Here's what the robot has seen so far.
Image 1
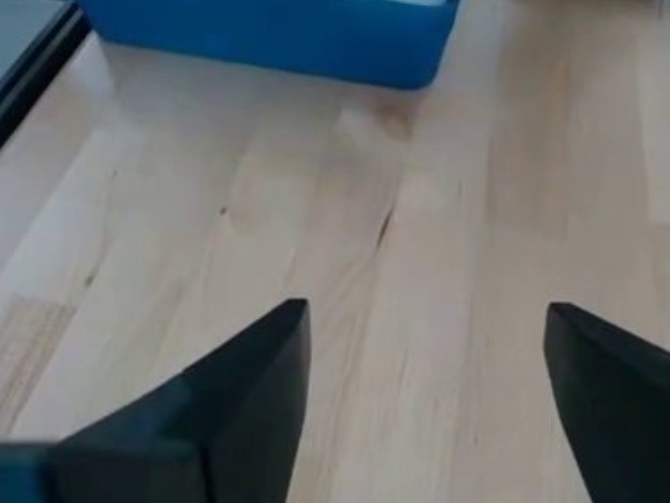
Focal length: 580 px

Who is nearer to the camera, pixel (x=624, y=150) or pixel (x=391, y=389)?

pixel (x=391, y=389)

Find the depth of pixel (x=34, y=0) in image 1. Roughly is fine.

1.61 m

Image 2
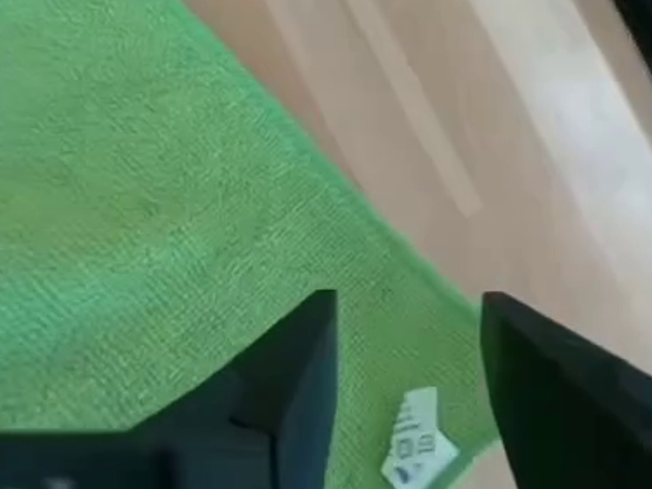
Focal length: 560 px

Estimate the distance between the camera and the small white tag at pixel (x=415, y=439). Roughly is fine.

0.17 m

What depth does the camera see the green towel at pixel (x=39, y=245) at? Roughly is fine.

0.14 m

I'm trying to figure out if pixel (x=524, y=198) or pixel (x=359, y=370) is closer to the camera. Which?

pixel (x=359, y=370)

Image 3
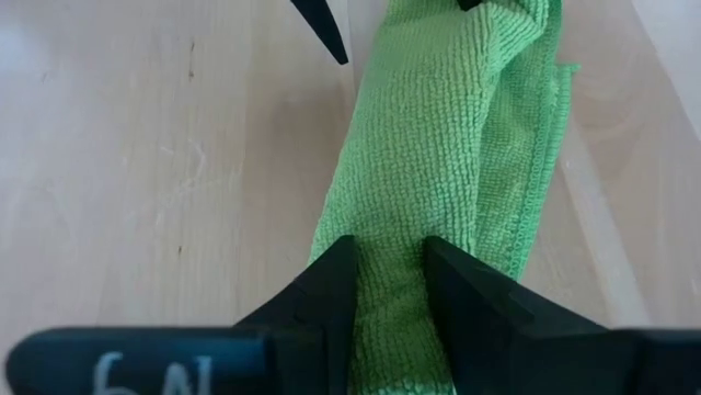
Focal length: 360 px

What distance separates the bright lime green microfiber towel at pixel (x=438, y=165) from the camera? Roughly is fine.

0.11 m

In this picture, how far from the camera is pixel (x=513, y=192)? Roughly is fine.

0.13 m

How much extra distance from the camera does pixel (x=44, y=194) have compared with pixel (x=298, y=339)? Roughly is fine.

0.08 m

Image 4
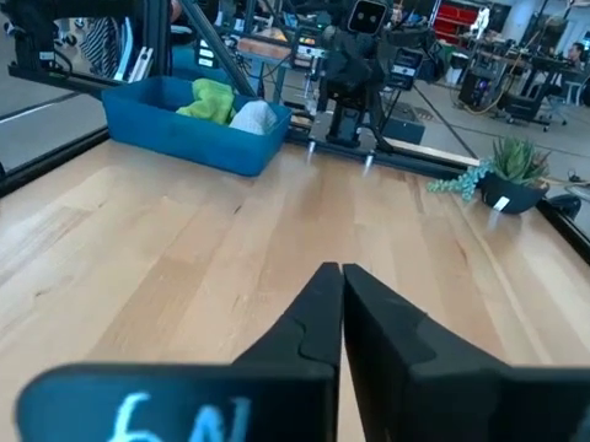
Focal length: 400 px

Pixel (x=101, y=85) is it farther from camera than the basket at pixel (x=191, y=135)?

yes

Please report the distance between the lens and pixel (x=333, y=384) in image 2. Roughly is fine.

0.10 m

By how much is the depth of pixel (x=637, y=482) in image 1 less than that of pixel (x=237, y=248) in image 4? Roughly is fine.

0.34 m

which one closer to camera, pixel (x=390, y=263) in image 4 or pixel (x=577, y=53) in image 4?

pixel (x=390, y=263) in image 4

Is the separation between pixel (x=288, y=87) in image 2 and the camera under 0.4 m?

yes

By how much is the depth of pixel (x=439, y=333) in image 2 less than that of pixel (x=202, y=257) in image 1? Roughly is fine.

0.12 m

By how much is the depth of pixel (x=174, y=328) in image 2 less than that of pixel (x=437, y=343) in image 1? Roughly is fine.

0.13 m

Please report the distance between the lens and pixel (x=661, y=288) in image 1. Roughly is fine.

0.29 m

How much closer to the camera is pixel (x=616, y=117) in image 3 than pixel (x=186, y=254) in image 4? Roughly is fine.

0.24 m

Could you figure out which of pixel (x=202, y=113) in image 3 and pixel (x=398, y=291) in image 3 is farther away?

pixel (x=202, y=113) in image 3

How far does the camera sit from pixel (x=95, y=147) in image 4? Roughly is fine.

0.55 m

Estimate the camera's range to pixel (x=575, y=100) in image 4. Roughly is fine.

3.53 m

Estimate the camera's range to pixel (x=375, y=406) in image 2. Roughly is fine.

0.17 m

